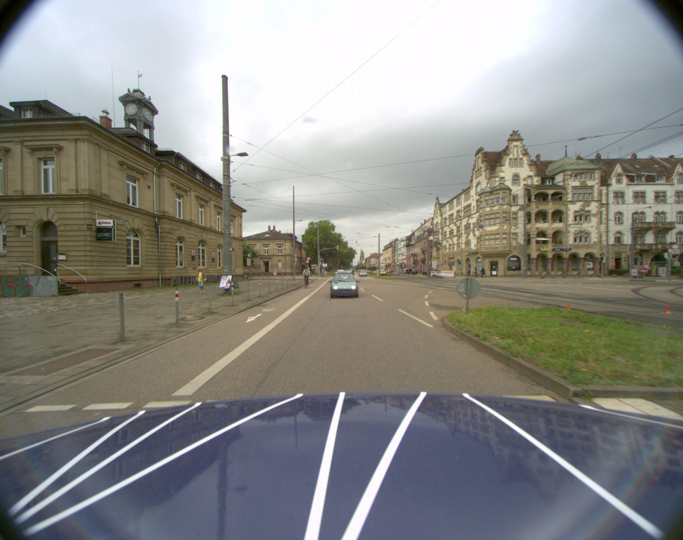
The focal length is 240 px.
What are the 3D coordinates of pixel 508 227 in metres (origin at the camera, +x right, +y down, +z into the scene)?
(28.37, -7.73, 40.94)

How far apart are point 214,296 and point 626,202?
211 feet

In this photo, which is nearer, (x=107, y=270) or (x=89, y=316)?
(x=89, y=316)

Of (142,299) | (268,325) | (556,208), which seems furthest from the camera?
(556,208)

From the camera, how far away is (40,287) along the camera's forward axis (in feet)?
41.8

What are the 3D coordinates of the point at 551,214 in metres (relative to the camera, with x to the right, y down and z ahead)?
(34.61, -9.67, 39.78)

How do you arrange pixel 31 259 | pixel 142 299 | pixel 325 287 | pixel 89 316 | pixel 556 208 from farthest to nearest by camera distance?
1. pixel 556 208
2. pixel 325 287
3. pixel 31 259
4. pixel 142 299
5. pixel 89 316

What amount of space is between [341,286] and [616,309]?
452 inches

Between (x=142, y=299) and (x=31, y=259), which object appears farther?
(x=31, y=259)

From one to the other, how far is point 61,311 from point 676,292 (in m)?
32.6

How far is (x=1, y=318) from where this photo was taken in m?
8.45

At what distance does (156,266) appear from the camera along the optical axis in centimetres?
1928

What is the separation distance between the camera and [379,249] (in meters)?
47.8

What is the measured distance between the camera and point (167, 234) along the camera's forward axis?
1977 centimetres

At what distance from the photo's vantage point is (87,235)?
1432cm

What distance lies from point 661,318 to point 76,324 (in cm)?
1879

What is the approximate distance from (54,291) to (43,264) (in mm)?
4053

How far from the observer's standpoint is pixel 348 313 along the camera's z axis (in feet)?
30.0

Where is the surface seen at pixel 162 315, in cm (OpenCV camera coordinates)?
(-686, 162, 913)

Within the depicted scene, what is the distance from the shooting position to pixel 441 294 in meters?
15.1

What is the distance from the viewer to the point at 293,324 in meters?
7.63

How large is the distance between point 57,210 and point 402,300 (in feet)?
68.7

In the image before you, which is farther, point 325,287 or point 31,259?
point 325,287
